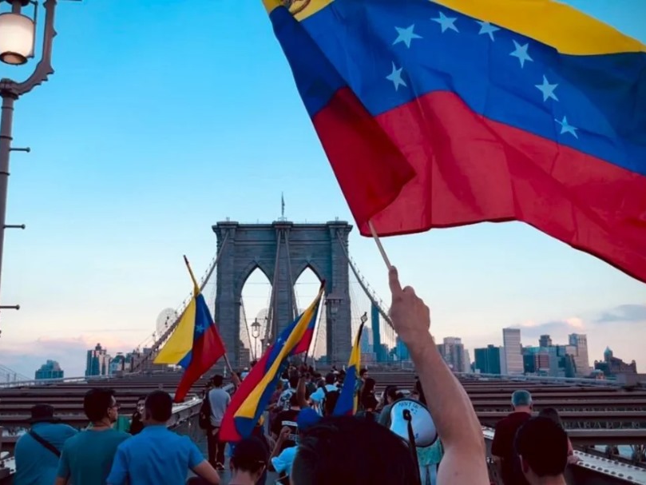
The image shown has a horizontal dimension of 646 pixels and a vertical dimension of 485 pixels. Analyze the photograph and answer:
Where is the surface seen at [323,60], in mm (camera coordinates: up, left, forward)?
(956, -3, 3384)

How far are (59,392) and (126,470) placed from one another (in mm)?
16455

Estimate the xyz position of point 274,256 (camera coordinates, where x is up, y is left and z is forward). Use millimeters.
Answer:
(-1466, 5269, 69256)

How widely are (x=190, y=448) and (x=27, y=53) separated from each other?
3952 millimetres

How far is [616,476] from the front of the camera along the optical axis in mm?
4102

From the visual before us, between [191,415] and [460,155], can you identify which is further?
[191,415]

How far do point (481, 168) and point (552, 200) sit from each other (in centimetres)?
40

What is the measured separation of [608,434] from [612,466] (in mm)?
2544

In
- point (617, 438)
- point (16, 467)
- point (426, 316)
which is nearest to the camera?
point (426, 316)

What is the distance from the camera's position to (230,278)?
66.7m

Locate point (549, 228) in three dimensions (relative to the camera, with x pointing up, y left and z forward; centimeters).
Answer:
(7, -112, 323)

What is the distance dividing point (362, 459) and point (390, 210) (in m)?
2.02

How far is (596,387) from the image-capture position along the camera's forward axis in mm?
22205

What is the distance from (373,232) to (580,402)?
1275 cm

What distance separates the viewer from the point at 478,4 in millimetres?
3772

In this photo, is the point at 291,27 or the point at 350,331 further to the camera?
the point at 350,331

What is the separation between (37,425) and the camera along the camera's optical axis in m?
4.41

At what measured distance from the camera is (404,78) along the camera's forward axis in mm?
3520

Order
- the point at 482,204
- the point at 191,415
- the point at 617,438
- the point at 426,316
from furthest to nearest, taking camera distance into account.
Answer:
the point at 191,415 → the point at 617,438 → the point at 482,204 → the point at 426,316

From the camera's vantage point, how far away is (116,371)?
143 ft

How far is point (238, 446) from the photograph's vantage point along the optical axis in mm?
3616

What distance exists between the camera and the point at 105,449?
12.3 feet

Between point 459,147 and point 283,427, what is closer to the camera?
point 459,147
